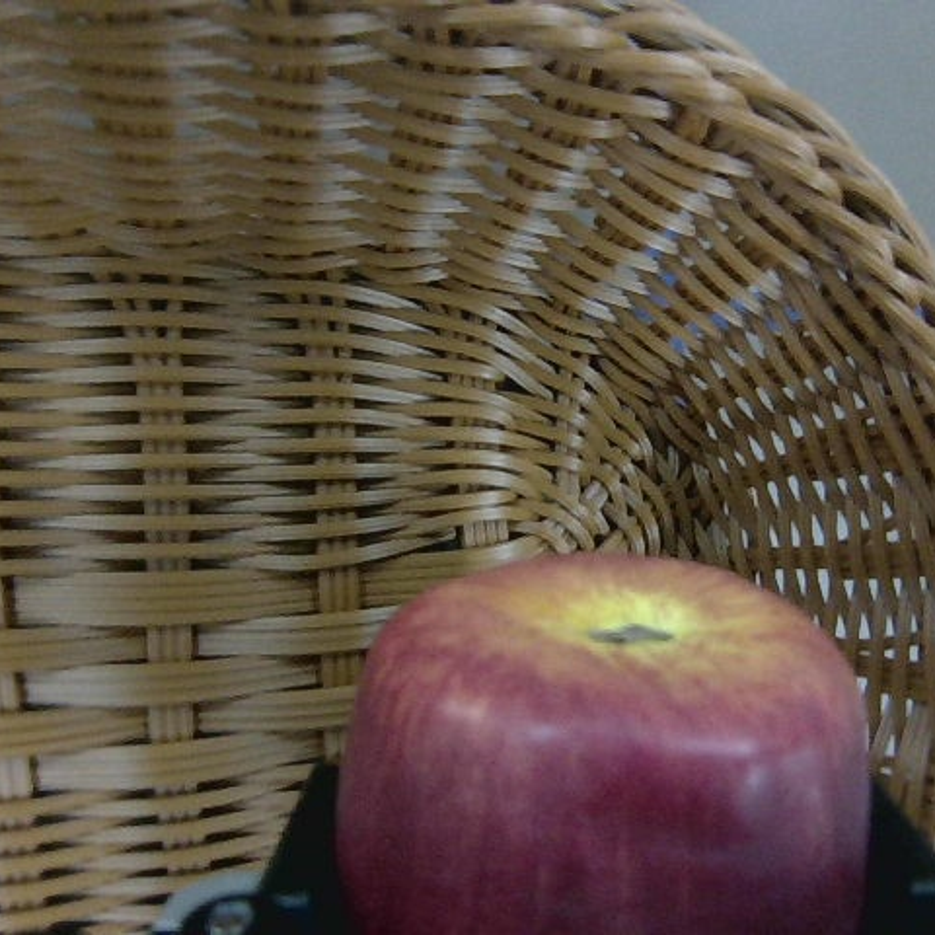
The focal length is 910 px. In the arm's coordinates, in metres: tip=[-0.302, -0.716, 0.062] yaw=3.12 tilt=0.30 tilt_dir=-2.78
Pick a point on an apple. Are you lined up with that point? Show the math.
Apple: pixel (602, 745)
Where the gripper would land: (581, 793)
Offset right in the picture ≈ -0.006 m (measured in the arm's xy plane; from this camera angle, the point appears right of the landing spot)
Offset up in the picture ≈ 0.017 m
Picture right, in the arm's axes = (cos(yaw), sin(yaw)) = (cos(3.12), sin(3.12)) = (-1.000, 0.022)
Picture up, in the arm's axes = (-sin(yaw), cos(yaw)) = (-0.022, -1.000)
Move = offset right × picture right + offset up × picture up = -0.006 × (-1.000, 0.022) + 0.017 × (-0.022, -1.000) = (0.006, -0.017) m
Goal = tip + move = (-0.302, -0.716) + (0.006, -0.017) = (-0.296, -0.733) m
Length of the move = √(0.006² + (-0.017)²) = 0.018 m
Lined up (within 0.02 m)? 0.018 < 0.02, so yes
